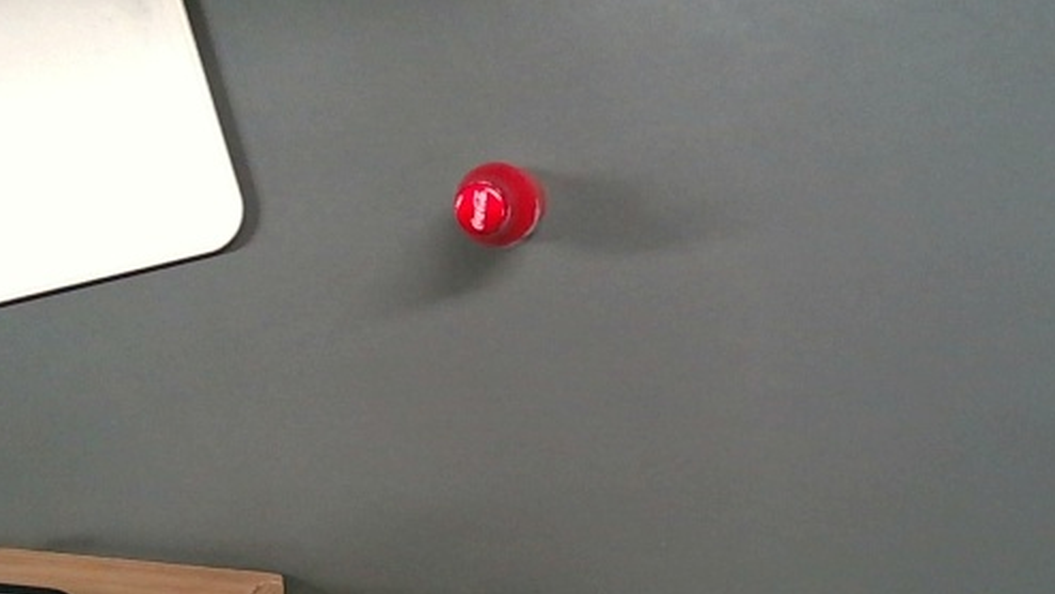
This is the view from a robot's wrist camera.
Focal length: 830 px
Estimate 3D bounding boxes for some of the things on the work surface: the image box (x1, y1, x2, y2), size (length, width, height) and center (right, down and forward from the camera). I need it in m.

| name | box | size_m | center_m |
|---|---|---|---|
| red bottle | [455, 162, 545, 248] | [0.045, 0.042, 0.189] | [-0.012, -0.057, 0.526] |

